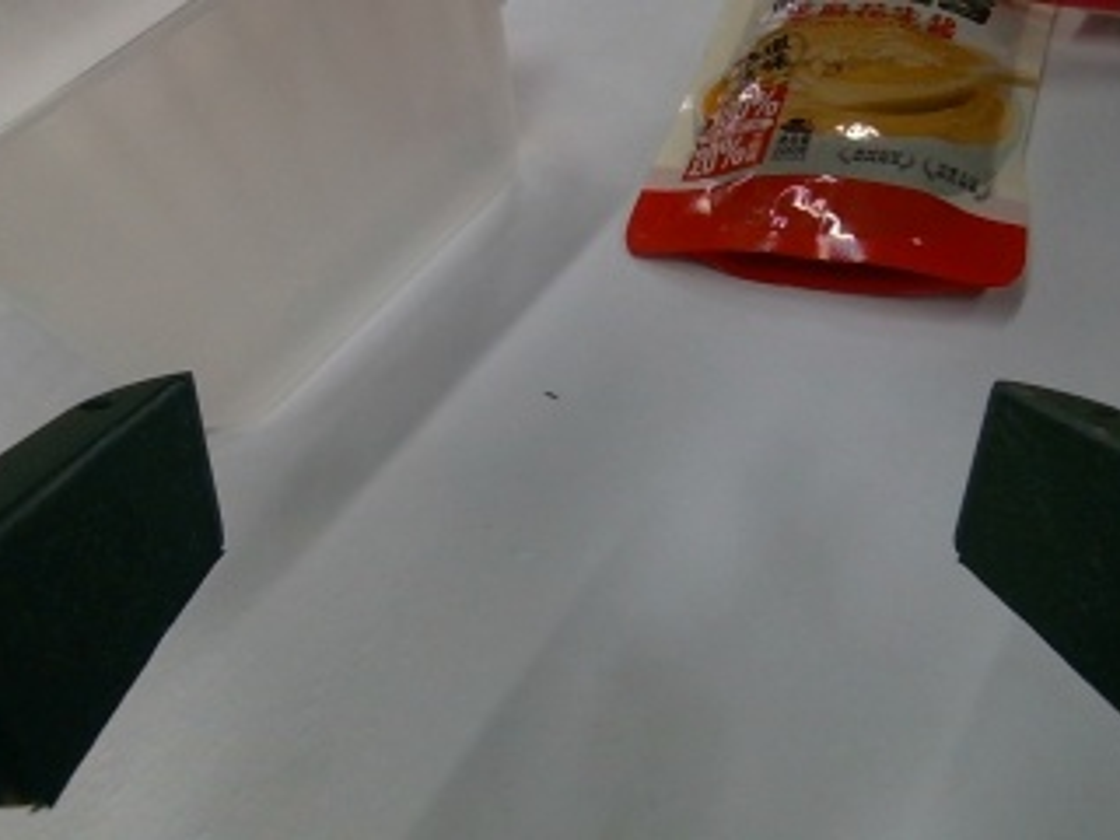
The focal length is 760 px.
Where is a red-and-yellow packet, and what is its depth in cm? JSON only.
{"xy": [862, 148], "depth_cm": 18.2}
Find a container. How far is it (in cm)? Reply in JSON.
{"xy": [176, 159], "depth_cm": 14.1}
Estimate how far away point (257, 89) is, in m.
0.146
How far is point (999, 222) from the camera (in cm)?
17.3
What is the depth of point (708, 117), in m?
0.213
